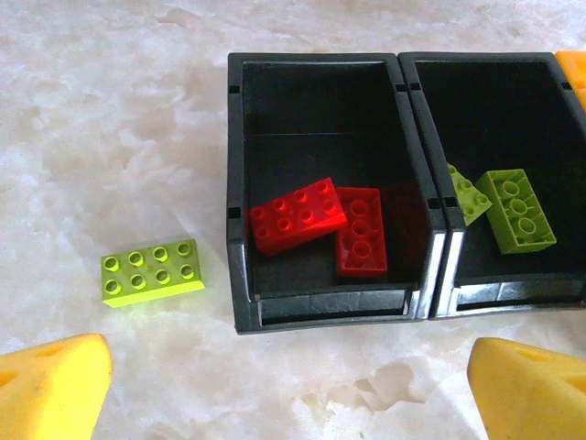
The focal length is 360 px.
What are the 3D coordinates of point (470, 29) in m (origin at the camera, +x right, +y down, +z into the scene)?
(0.204, -0.215, 0.396)

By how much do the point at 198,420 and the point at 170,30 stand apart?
35.8cm

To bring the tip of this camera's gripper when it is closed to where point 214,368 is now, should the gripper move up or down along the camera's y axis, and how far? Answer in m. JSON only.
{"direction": "down", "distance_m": 0.060}

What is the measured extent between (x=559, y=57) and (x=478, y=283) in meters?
0.188

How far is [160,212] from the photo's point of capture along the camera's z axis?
0.280 meters

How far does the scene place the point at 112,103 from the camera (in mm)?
324

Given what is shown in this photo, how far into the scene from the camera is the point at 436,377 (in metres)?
0.239

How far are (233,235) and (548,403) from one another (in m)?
0.147

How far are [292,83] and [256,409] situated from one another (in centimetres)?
22.5

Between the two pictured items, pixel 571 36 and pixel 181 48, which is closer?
pixel 181 48

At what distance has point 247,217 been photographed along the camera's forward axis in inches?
8.60

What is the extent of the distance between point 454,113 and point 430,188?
13.2 cm

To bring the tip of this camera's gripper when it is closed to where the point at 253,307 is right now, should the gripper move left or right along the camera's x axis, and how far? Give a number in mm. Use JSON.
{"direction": "left", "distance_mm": 20}

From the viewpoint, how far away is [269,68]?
0.827ft

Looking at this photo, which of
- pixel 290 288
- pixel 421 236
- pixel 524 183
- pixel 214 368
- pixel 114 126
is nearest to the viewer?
pixel 421 236

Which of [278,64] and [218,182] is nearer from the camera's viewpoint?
[278,64]

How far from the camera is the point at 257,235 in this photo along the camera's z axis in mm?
248

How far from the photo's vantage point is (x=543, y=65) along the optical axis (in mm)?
263

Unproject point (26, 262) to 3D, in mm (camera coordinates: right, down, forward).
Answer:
(-188, 29, 257)

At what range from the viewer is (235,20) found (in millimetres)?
381

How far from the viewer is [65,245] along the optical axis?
0.264 metres

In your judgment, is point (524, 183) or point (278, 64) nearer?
point (278, 64)

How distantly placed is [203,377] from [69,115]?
25.3 cm

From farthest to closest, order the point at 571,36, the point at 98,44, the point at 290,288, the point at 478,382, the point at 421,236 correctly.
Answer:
the point at 571,36, the point at 98,44, the point at 290,288, the point at 421,236, the point at 478,382

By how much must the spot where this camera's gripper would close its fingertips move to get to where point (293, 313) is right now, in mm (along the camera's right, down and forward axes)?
(3, 20, 125)

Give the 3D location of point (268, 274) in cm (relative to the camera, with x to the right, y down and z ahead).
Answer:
(-1.3, 3.7, 26.1)

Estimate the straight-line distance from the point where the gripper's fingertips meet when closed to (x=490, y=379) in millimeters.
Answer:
49
